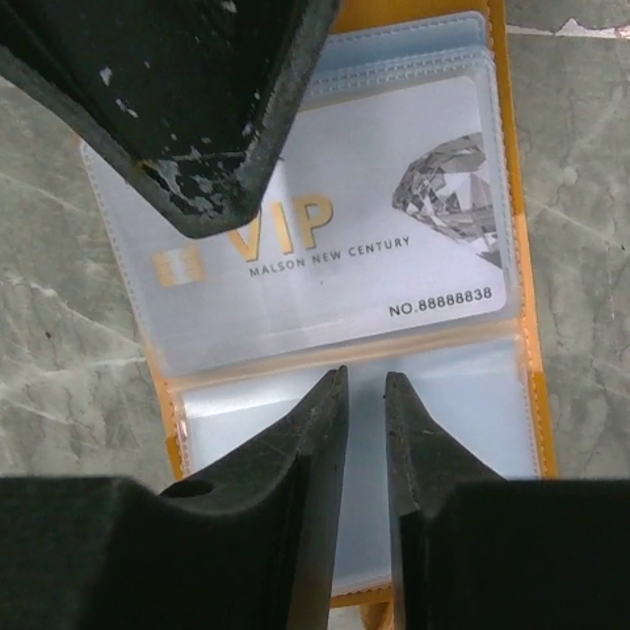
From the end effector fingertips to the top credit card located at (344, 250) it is 3.7 cm.
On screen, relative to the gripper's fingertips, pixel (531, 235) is higher.
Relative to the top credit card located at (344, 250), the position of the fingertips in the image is lower.
